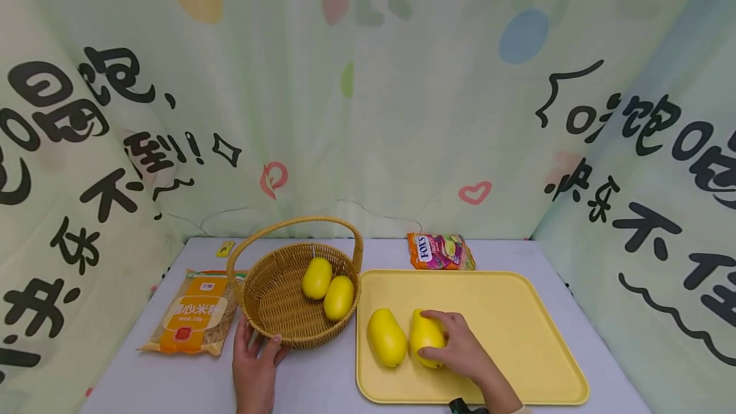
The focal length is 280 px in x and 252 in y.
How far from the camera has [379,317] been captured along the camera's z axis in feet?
1.888

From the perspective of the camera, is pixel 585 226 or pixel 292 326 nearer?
pixel 292 326

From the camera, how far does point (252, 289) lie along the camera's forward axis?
63.0cm

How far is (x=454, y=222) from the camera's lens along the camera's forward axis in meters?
0.785

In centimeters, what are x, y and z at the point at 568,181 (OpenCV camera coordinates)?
(52.3, -7.0, 69.8)

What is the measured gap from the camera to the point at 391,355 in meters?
0.530

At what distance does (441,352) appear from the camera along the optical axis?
0.480 metres

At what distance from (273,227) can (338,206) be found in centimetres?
30.6

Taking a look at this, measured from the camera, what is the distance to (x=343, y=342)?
58.5cm

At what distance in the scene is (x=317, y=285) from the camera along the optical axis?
623 mm

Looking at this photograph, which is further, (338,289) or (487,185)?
(487,185)

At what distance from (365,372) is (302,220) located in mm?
348

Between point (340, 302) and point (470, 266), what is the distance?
1.177 feet

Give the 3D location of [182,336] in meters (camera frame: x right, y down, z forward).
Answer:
(-0.344, 0.282, 0.549)

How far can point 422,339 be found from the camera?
0.539 m

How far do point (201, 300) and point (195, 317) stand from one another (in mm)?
43

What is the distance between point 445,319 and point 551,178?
454 millimetres

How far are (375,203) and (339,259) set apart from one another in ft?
0.611

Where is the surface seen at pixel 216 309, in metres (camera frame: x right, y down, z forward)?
(-0.301, 0.244, 0.597)

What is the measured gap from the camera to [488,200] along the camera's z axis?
73.0 centimetres
